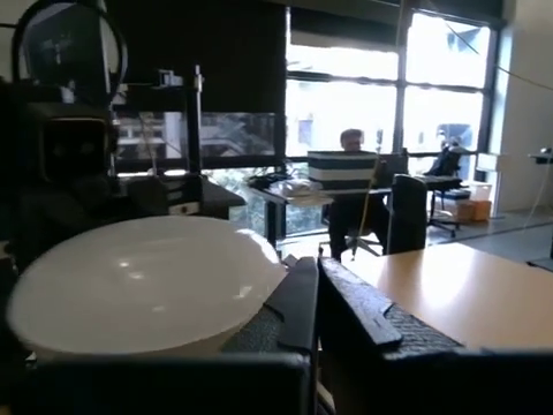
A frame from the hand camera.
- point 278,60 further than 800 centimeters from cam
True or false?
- False
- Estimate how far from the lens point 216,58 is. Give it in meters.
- 3.088 meters
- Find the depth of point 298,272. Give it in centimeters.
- 9.1 centimeters
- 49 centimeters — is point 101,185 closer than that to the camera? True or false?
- True
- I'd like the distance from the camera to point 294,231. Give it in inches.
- 134.5 inches
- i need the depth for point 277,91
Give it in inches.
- 131.8 inches
